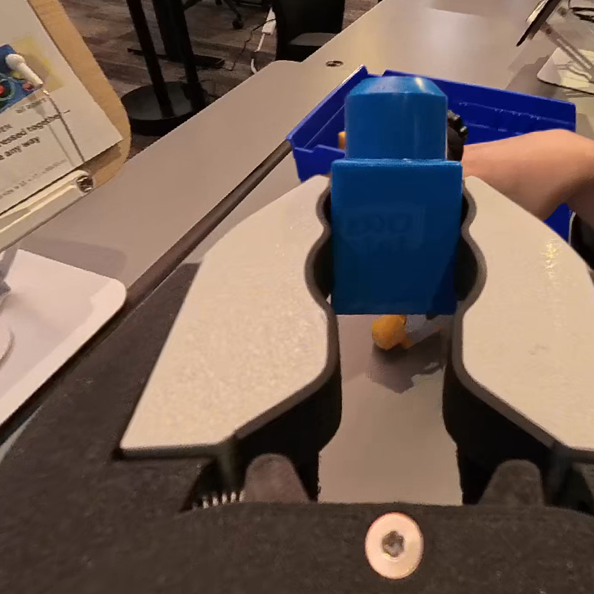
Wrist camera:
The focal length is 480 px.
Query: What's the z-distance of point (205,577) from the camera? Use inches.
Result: Approximately 2.2 inches.
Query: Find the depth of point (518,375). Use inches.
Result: 2.8 inches or so.
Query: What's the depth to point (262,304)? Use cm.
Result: I'd say 8.9 centimetres.
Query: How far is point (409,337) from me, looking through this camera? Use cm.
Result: 40.1 centimetres, roughly.
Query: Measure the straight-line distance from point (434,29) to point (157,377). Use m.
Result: 1.207 metres
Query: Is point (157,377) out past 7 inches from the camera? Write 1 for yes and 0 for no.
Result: 0
